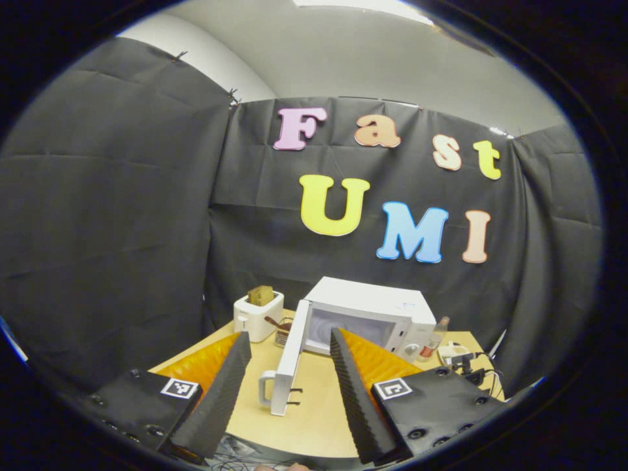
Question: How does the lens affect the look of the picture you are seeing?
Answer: It is a wide fisheye view, with curved lines and dark, rounded edges around the frame.

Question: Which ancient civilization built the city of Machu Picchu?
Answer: The Inca built Machu Picchu.

Question: I want to know how far the point at (323, 179) is from the camera. Roughly is fine.
Answer: 41 inches

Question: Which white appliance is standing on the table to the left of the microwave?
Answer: The toaster

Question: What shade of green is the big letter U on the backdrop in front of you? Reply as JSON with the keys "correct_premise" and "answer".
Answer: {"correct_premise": false, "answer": "The big letter U is yellow, not green."}

Question: From the viewpoint of this shot, is the white toaster @ (258, 314) under 50 inches away?
Answer: yes

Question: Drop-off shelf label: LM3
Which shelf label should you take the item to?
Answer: LM3

